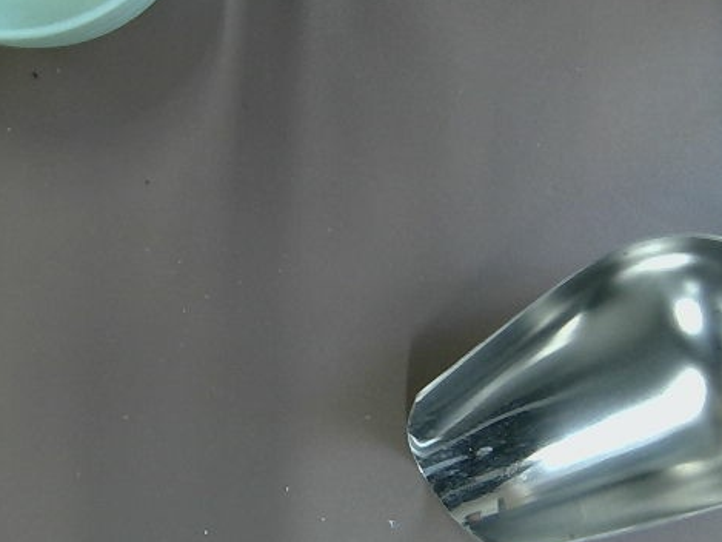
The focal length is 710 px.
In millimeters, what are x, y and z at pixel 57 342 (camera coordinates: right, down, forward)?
(-125, 30, 288)

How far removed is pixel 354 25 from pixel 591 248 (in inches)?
5.21

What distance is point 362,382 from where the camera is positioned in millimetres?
291

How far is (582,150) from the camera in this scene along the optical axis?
11.55 inches

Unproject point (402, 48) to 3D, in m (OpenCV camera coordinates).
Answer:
(0.017, -0.091, 0.292)

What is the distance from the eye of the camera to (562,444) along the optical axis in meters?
0.275

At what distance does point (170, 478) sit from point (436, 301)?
0.131m

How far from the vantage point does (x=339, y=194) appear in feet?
0.954

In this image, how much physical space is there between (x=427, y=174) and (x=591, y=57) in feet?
0.268

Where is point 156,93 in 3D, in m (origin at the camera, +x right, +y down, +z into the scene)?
(-0.085, -0.074, 0.289)

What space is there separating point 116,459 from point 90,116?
0.467 feet

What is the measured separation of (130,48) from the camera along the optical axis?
28.9cm

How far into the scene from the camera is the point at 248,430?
0.289m

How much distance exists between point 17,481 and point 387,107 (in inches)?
8.52

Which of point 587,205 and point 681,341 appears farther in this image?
point 587,205

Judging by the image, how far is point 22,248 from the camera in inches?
11.32

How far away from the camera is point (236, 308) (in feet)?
0.950

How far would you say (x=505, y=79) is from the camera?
0.961 feet

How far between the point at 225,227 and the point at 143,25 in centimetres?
9.1
